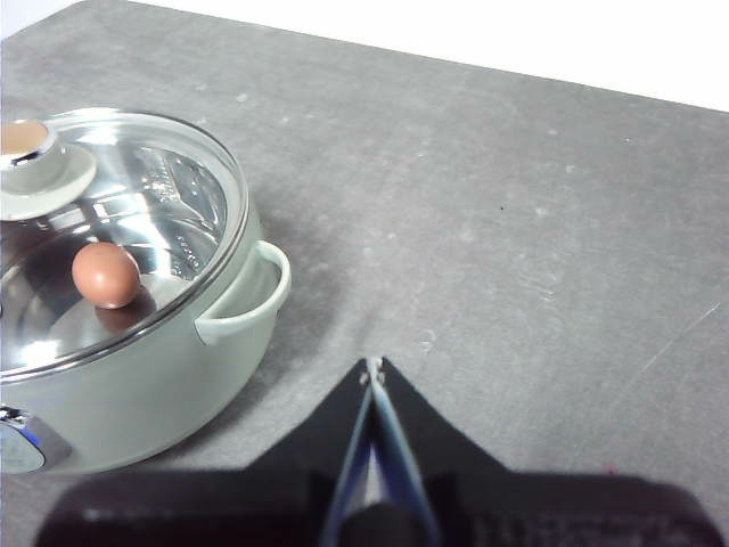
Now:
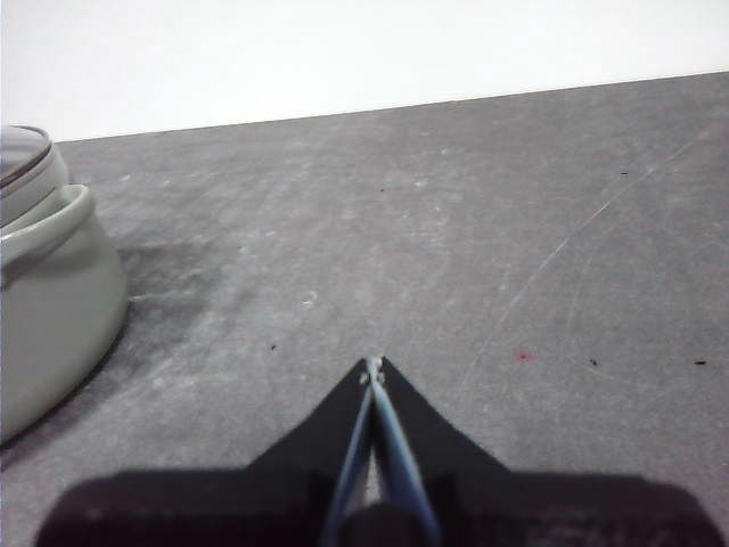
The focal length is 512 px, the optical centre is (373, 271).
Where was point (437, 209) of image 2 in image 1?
[554, 256]
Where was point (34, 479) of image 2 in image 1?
hidden
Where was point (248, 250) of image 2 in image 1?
[371, 253]
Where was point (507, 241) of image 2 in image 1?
[616, 324]
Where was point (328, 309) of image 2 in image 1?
[446, 358]
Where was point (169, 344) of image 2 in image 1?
[306, 354]
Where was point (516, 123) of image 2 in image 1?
[648, 149]
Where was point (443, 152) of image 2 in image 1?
[568, 169]
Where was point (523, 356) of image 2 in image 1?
[610, 470]
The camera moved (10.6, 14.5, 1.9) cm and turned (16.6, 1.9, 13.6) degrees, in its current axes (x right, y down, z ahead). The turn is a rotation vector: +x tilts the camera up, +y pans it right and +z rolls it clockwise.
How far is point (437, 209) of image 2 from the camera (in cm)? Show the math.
Same point in image 1: (554, 256)
Lens distortion: small
Corrected for the turn = (554, 256) rotated by (-16.6, -1.9, -13.6) degrees = (548, 364)
Shift in y = 364 − 209 = 155 px
Pixels from centre = 364 − 271 = 93 px
Depth = (focal length × move down − pixels from centre × move ahead) ÷ shift = (512 × 14.5 − 93 × 1.9) ÷ 155 = (7424 − 176.7) ÷ 155 = 7247.3 ÷ 155 = 46.8 cm
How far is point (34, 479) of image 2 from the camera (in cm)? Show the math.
Same point in image 1: hidden, so can't triangulate
Depth ≈ 27.8 cm
